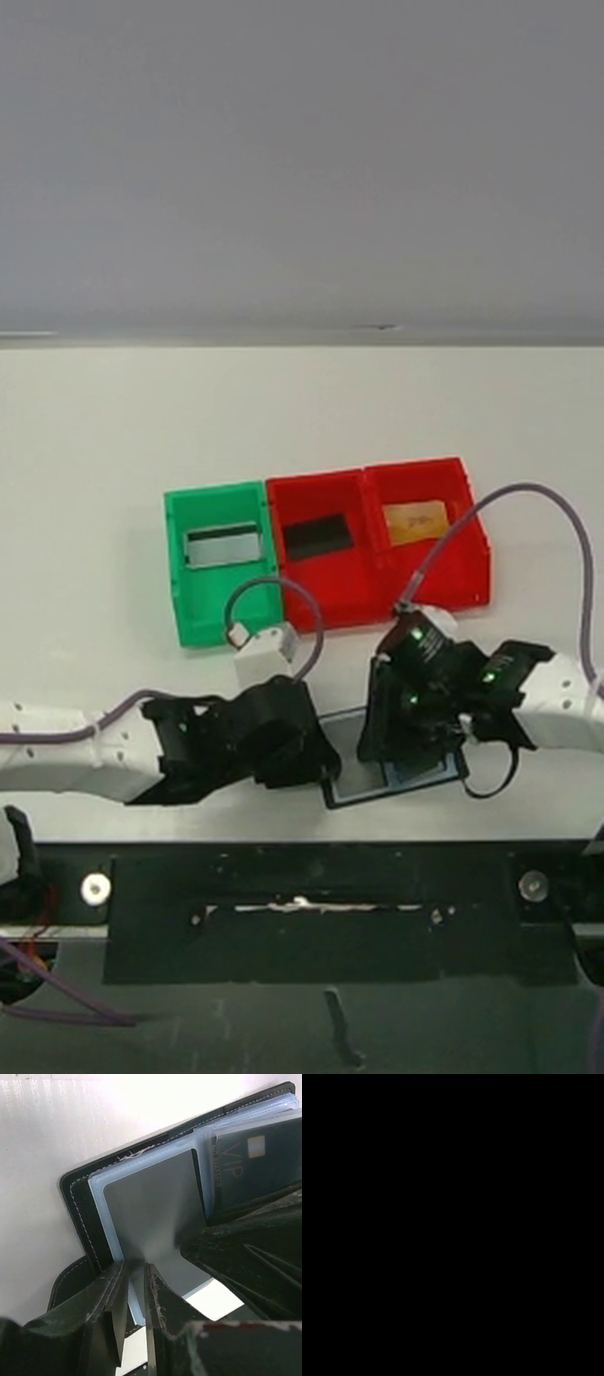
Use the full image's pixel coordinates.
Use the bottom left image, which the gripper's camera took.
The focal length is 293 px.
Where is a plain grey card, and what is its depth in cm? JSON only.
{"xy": [151, 1205], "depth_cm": 14.5}
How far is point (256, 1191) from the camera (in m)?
0.165
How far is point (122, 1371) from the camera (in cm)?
18.5
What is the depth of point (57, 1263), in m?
0.134
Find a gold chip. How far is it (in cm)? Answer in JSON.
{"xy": [256, 1146], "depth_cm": 15.3}
